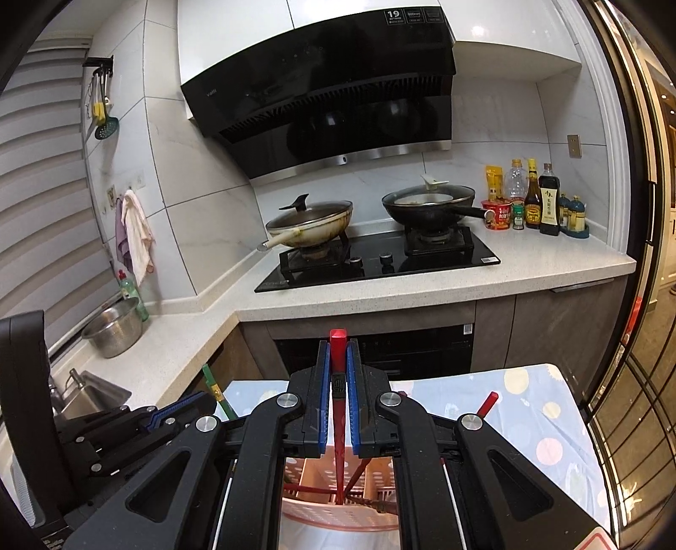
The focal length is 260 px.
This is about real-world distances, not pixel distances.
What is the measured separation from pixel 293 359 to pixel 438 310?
467mm

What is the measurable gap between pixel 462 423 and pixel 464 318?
63.8 centimetres

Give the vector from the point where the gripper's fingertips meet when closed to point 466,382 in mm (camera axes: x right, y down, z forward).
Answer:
(213, 129, 254)

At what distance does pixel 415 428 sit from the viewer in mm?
62

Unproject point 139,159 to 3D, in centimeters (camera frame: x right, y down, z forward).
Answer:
(-63.1, -39.2, 57.3)

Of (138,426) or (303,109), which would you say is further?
(303,109)

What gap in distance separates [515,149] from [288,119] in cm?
97.4

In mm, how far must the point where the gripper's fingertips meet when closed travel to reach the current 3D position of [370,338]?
594

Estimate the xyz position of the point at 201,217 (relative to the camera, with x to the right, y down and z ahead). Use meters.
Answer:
(-0.483, -0.232, 0.800)

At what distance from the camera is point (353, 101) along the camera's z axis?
751mm

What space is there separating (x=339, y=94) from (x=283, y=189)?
547 mm

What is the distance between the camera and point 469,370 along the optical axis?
706 mm

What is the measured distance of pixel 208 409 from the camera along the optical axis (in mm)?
155

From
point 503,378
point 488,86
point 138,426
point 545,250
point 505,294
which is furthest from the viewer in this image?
point 488,86

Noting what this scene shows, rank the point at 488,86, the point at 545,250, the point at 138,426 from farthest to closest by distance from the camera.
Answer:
1. the point at 488,86
2. the point at 545,250
3. the point at 138,426

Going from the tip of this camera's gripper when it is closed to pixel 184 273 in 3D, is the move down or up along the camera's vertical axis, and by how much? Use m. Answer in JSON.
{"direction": "up", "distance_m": 0.072}

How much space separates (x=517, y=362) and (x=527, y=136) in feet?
3.176

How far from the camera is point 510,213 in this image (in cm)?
84.8

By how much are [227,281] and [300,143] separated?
23.78 inches

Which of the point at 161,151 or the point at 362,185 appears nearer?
the point at 161,151

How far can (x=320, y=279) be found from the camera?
79.1 centimetres

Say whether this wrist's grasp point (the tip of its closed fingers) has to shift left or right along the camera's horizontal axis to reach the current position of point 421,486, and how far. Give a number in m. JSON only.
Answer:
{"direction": "right", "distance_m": 0.017}

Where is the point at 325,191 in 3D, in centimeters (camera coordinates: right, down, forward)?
(-6.3, -41.0, 111.4)

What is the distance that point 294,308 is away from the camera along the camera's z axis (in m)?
0.689

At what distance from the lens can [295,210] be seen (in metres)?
0.866

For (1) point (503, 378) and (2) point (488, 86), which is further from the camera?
(2) point (488, 86)

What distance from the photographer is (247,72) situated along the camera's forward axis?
1.928ft
